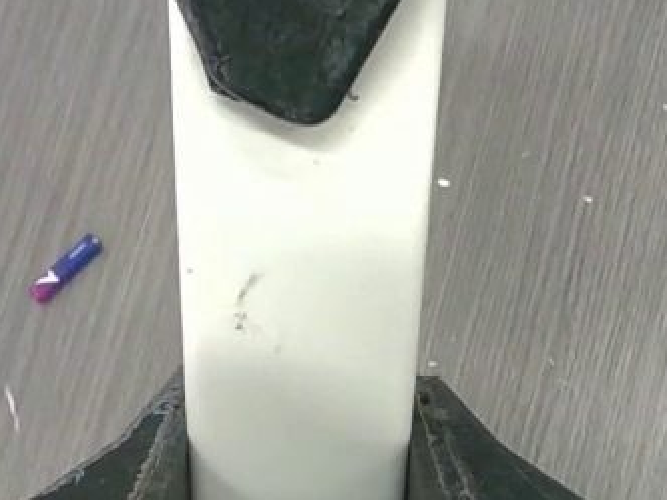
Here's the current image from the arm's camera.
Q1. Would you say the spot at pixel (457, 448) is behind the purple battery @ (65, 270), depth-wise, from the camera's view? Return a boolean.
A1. false

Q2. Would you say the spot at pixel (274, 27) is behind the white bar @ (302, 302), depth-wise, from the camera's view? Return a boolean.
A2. false

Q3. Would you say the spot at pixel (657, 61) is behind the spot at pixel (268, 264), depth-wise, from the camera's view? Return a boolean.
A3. true

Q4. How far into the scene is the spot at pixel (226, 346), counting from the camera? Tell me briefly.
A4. Roughly 0.104 metres.

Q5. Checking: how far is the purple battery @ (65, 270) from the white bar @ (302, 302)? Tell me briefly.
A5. Roughly 0.354 metres.

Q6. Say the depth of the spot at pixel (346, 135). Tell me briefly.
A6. Roughly 0.096 metres from the viewpoint.

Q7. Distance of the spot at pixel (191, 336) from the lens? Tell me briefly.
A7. 0.104 metres or so.

